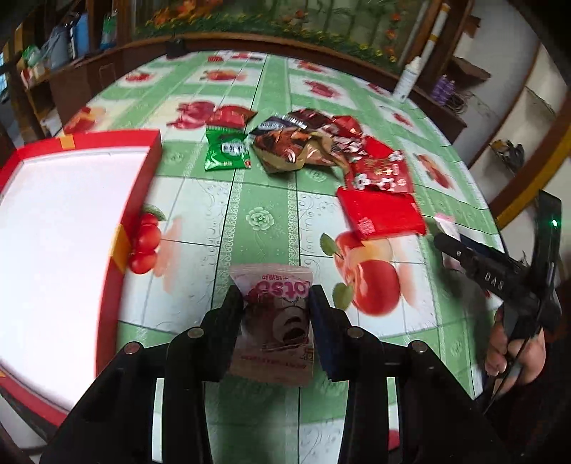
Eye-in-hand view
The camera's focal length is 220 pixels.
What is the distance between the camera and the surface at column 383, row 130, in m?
0.333 metres.
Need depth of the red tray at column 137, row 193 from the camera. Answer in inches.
5.8 inches.
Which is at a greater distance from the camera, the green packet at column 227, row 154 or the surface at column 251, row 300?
The green packet at column 227, row 154.
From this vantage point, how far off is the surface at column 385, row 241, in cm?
19.4 centimetres.
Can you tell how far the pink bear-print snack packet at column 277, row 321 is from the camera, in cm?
10.5 centimetres.
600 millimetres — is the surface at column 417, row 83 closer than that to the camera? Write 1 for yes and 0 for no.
0
